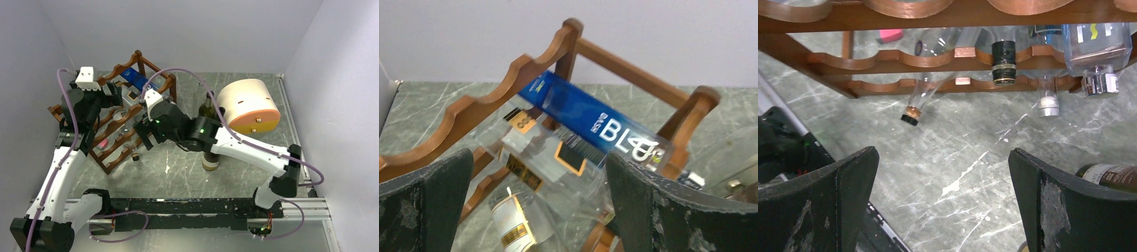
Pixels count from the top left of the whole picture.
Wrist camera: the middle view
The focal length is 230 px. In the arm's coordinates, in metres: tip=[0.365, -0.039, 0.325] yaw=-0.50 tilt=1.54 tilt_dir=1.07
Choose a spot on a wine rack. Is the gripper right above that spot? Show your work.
Wine rack: pixel (483, 105)
Spot straight below the gripper: (526, 233)
Offset right in the image ≈ -0.060 m
Offset up in the image ≈ 0.094 m
Image right, in the arm's axes = (cos(yaw), sin(yaw)) = (cos(-0.50), sin(-0.50)) = (0.878, -0.479)
Image up, in the arm's axes = (-sin(yaw), cos(yaw)) = (0.479, 0.878)
Move = offset right · image right + offset up · image up = -0.060 · (0.878, -0.479) + 0.094 · (0.479, 0.878) = (-0.008, 0.111) m
Goal = tip + move = (0.365, -0.039) + (-0.008, 0.111) = (0.357, 0.072) m
Length of the move = √((-0.008)² + 0.111²) = 0.111 m
Lined up (within 0.02 m)? 0.111 ≥ 0.02, so no
